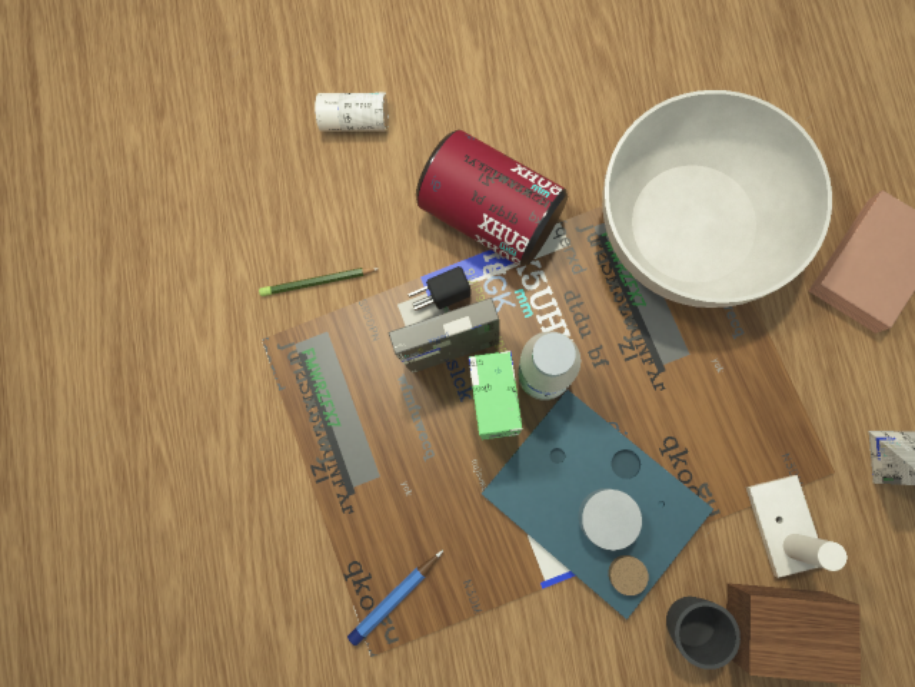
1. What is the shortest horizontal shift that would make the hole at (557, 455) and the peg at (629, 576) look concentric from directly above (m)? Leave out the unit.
0.108
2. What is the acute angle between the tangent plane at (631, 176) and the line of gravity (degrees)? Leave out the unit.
39
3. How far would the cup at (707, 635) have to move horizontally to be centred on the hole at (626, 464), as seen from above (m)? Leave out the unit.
0.135
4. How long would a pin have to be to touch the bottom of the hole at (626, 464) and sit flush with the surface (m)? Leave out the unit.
0.007
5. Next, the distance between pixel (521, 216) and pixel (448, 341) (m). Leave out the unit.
0.118
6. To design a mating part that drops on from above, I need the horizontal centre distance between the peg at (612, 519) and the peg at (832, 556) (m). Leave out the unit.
0.151
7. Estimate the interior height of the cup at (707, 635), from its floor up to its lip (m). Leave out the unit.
0.043
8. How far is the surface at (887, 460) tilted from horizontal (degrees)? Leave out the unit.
90
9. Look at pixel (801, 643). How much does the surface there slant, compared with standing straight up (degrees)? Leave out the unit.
90
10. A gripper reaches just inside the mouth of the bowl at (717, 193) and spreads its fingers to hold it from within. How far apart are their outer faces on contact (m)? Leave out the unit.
0.168
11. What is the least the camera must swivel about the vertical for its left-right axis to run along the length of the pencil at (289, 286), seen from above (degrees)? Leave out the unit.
11
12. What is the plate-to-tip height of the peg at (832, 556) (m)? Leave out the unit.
0.065
